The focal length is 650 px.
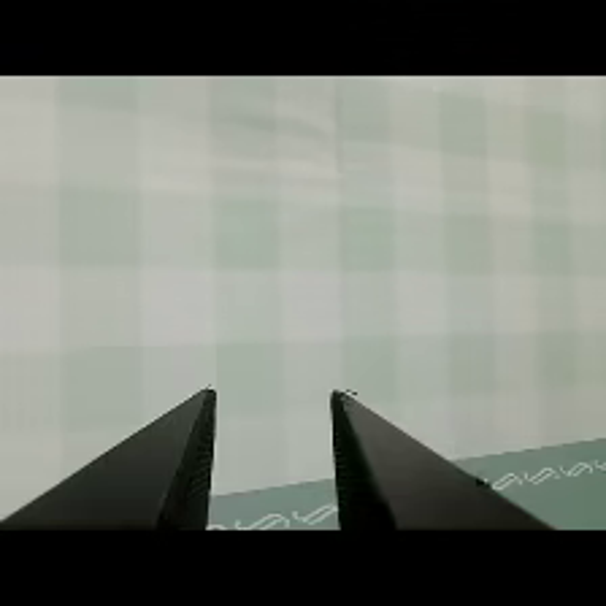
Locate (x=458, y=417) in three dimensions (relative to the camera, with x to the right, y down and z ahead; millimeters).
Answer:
(110, 66, 407)

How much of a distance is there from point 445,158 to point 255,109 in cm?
13.2

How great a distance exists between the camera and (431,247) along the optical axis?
1.324 feet

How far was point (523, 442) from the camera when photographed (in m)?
0.430

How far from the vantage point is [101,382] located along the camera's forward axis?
0.311 metres

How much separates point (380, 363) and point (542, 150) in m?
0.201

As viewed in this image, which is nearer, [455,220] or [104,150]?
[104,150]

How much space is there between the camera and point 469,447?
1.344 feet

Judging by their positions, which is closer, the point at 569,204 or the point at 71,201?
the point at 71,201

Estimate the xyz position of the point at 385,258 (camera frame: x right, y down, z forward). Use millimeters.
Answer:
(61, -33, 388)

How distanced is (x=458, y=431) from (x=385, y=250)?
0.123 metres

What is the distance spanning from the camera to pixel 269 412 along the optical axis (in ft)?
1.146

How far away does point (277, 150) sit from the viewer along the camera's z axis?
14.11 inches

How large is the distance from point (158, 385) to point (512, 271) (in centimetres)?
25.0

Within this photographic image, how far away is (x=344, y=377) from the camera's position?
1.219 ft

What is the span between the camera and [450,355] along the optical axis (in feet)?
1.333

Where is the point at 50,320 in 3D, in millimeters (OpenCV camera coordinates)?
(-108, 3, 302)

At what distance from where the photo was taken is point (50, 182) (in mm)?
304

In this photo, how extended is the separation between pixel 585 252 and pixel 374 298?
7.31 inches

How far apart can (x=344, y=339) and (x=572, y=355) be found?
0.611ft

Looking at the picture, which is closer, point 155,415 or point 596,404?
point 155,415
